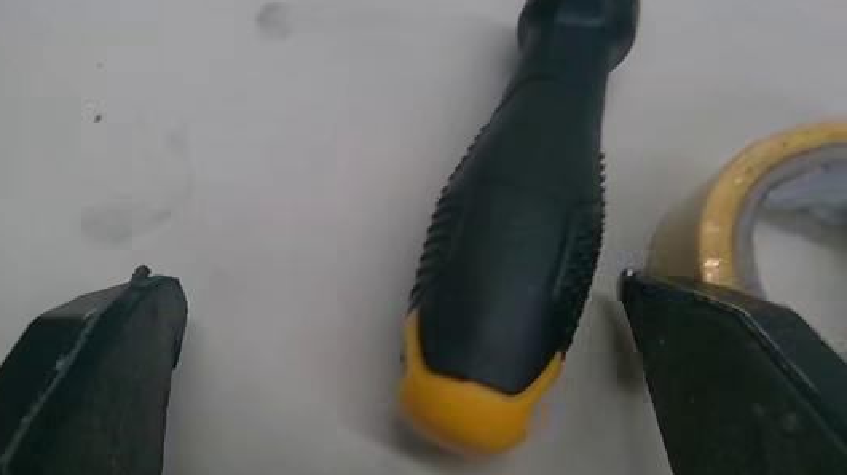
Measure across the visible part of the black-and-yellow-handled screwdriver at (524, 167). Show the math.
Physical span ≈ 2.0 cm
Edge pixels: (469, 152), (602, 188)
Span in pixels = sqrt((602 - 469)^2 + (188 - 152)^2) = 138 px
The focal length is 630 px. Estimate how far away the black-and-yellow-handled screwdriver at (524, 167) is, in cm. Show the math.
Depth = focal length * physical span / span in pixels = 630 * 2.0 / 138 = 9.1 cm
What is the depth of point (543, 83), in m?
0.101
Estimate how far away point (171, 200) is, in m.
0.118
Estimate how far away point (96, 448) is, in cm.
6.6
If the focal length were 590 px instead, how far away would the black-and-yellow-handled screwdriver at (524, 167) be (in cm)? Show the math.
Depth = focal length * physical span / span in pixels = 590 * 2.0 / 138 = 8.6 cm
